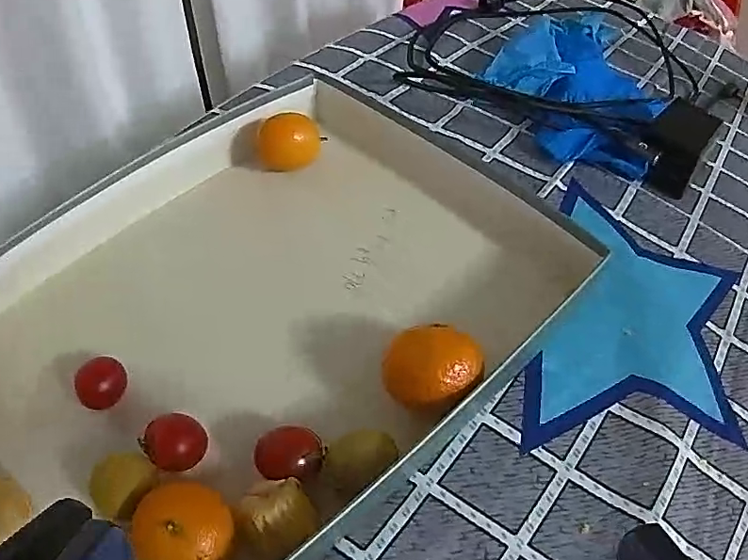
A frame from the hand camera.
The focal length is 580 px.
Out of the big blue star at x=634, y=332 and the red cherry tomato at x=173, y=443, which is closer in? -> red cherry tomato
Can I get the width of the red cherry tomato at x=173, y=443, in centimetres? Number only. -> 2.3
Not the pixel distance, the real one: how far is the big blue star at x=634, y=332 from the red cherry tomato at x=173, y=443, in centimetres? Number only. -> 21.1
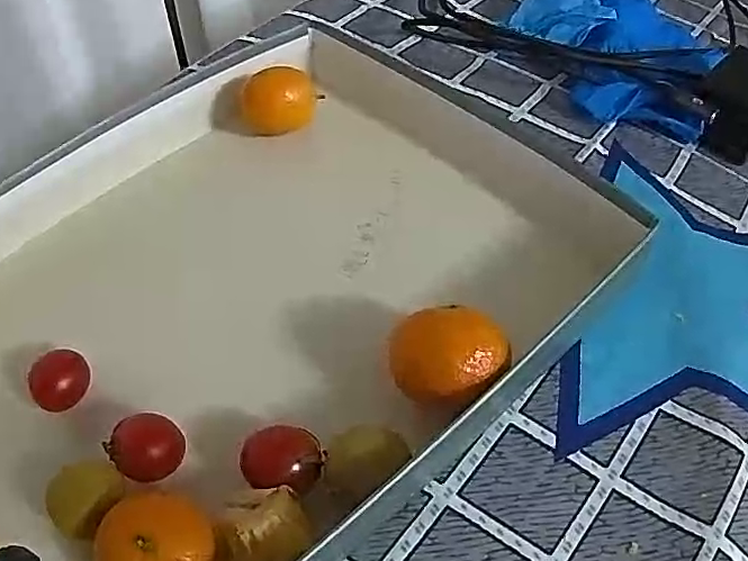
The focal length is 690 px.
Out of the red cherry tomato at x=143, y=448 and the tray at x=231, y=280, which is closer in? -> red cherry tomato
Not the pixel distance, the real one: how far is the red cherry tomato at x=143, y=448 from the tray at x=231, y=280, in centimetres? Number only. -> 8.7
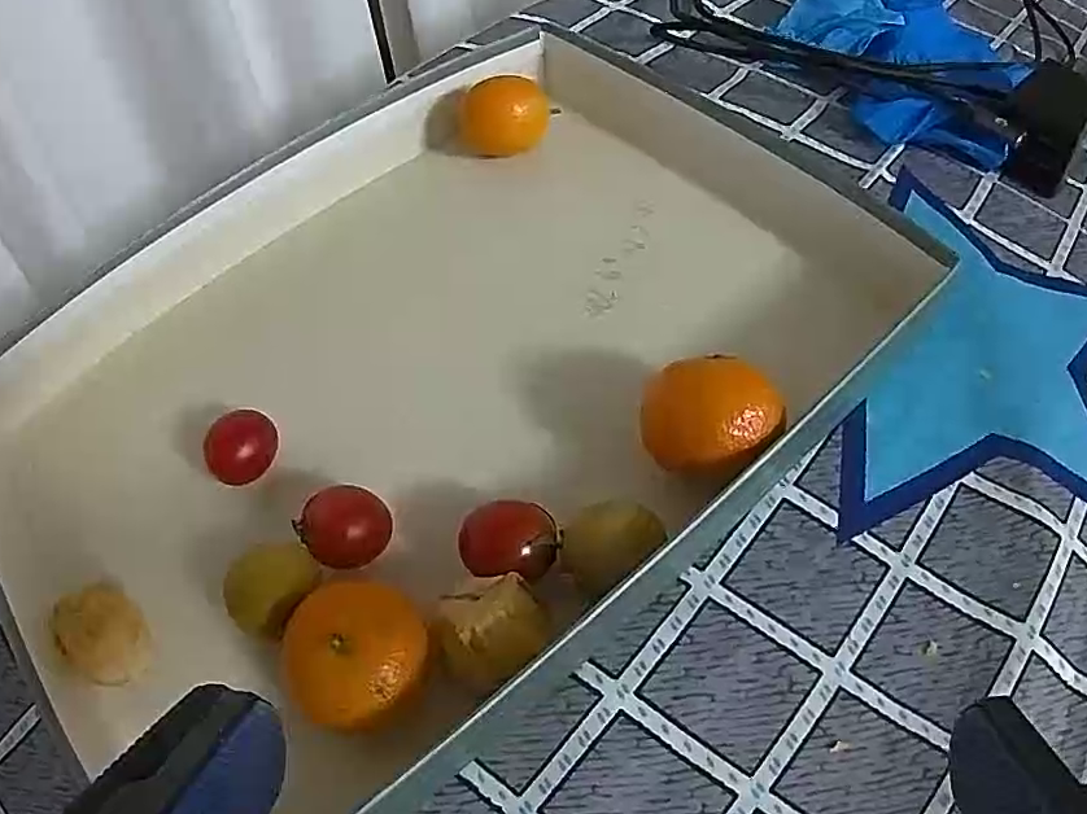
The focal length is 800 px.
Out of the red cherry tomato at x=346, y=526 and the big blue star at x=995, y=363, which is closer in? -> red cherry tomato
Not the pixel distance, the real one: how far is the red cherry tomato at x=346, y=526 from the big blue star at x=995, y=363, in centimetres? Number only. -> 21.3
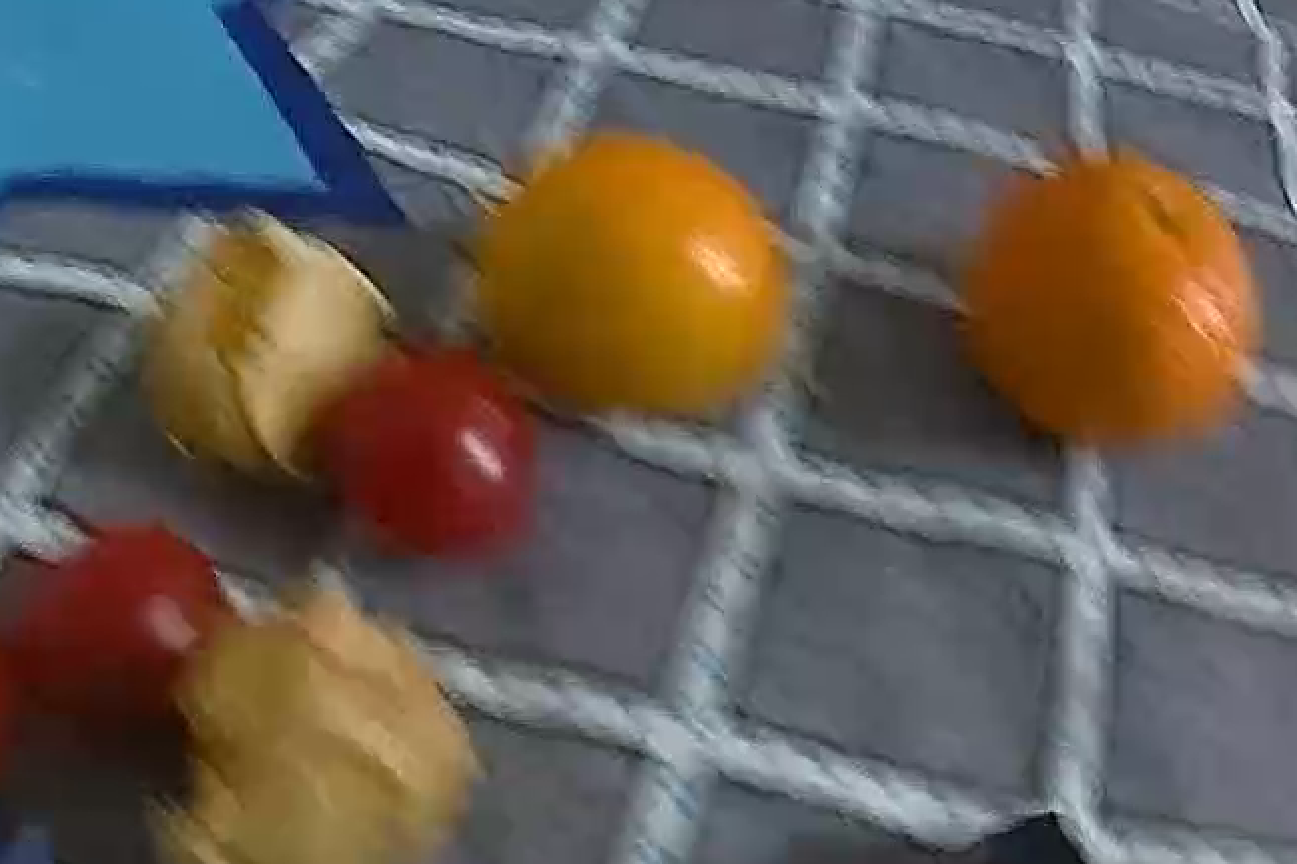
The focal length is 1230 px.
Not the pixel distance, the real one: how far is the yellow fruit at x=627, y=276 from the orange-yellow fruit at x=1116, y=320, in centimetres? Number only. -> 5.8
